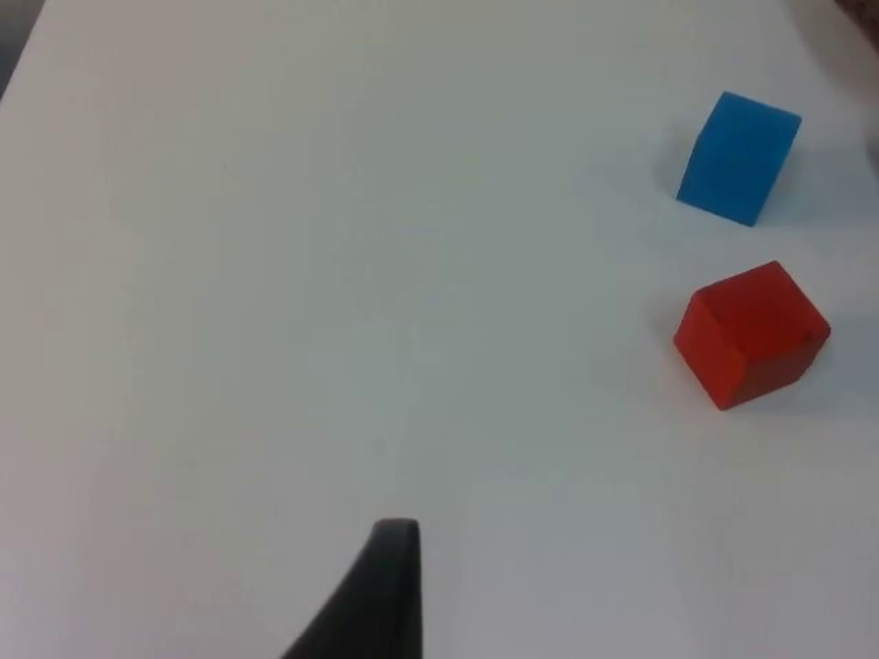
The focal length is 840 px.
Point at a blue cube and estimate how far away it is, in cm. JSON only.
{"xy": [739, 155], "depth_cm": 48.3}
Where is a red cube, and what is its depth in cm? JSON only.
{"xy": [750, 334], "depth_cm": 41.1}
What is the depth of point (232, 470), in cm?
42.8
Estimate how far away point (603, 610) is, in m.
0.389
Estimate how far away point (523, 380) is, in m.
0.457
